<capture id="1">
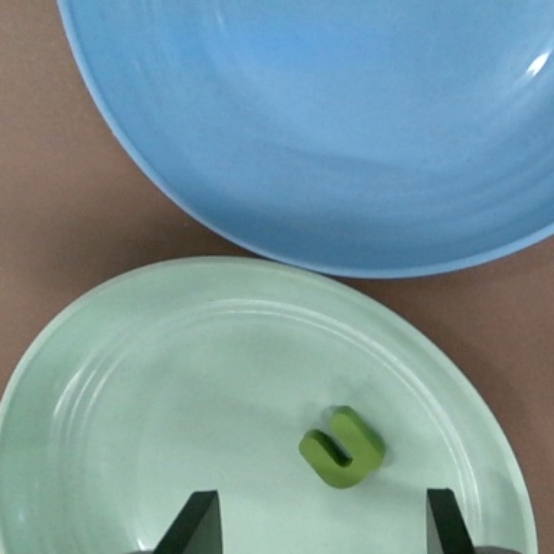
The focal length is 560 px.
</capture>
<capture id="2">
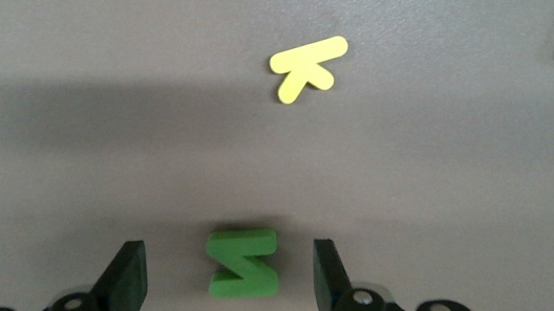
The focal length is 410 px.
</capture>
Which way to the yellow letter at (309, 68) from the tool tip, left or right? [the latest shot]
Right
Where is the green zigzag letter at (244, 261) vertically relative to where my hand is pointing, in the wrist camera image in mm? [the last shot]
11 mm down
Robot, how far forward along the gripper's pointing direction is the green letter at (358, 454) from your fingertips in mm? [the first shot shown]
33 mm
